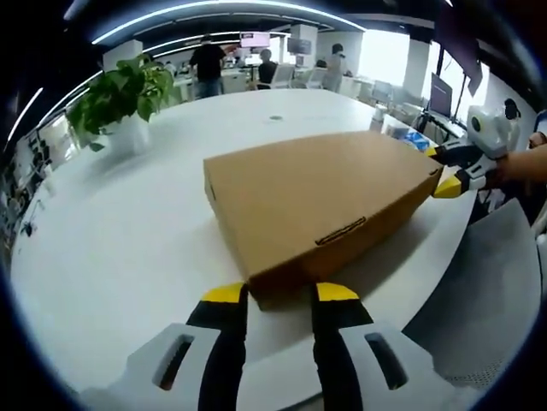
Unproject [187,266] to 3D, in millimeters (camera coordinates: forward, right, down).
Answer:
(188, -112, 76)

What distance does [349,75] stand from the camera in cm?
355.0

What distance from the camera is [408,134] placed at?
433 mm

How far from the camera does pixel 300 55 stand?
9.261ft

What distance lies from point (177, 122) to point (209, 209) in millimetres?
538

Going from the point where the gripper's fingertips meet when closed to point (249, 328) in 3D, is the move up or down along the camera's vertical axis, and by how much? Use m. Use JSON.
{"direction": "down", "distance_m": 0.073}

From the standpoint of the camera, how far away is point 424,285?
0.552ft

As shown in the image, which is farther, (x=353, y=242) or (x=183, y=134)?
(x=183, y=134)

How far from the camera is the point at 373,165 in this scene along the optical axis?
0.535 feet

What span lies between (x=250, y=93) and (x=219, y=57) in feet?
6.30

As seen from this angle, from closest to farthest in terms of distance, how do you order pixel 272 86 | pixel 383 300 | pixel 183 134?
pixel 383 300 → pixel 183 134 → pixel 272 86

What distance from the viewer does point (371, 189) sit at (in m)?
0.13

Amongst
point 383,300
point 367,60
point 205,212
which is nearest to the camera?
point 383,300

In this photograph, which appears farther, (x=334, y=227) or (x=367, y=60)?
(x=367, y=60)

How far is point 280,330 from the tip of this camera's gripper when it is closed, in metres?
0.08

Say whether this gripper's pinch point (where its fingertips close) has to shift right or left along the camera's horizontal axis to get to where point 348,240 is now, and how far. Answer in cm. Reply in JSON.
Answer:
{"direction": "right", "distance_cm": 4.6}

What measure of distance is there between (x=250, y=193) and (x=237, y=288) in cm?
6.6

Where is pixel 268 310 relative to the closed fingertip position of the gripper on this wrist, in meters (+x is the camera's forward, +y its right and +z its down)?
(0.037, -0.009, 0.058)

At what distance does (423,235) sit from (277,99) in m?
0.80

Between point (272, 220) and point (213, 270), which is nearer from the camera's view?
point (272, 220)

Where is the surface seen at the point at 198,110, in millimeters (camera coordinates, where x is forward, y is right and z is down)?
(666, -361, -415)

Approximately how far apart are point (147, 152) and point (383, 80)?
5431 millimetres

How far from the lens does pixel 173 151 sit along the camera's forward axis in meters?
0.39

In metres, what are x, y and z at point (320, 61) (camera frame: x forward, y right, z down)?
(2.394, 0.720, -2.506)

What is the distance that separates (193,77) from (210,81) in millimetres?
318

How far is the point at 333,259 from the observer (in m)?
0.11

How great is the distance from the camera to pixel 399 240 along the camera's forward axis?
0.22 metres
